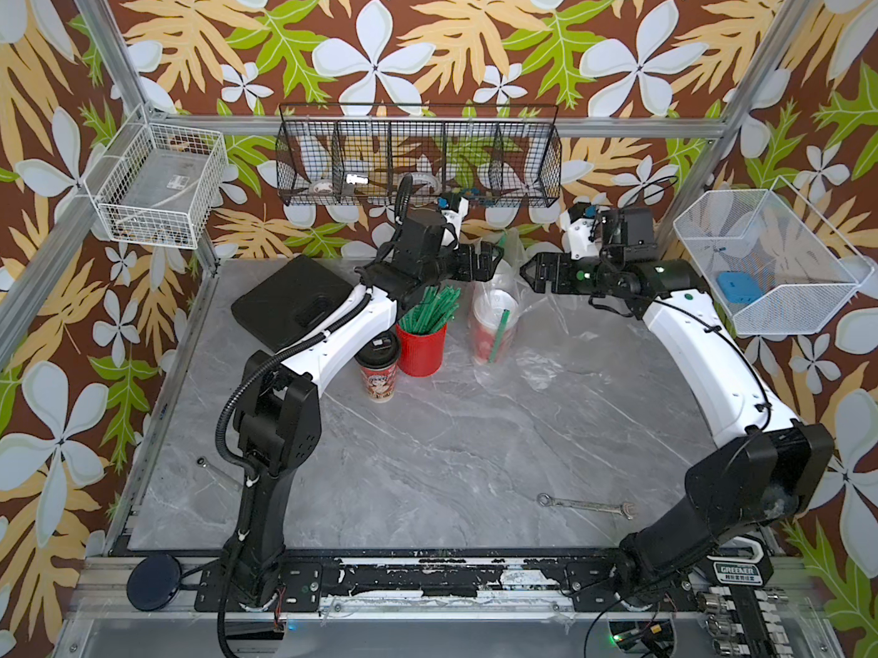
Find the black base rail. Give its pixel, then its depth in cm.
(320, 581), 75.9 cm
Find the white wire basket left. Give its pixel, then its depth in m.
(152, 182), 0.880 m
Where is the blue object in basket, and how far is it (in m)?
(741, 287), 0.815 m
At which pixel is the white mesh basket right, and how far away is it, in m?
(768, 264), 0.852 m
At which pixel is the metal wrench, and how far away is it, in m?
(545, 499), 0.849 m
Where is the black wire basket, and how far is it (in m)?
(360, 154), 1.011 m
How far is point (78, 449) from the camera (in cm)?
76.8
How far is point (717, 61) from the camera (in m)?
0.87
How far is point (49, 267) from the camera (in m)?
0.66
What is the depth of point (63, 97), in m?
0.73
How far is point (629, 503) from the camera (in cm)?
84.6
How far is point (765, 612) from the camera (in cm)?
72.6
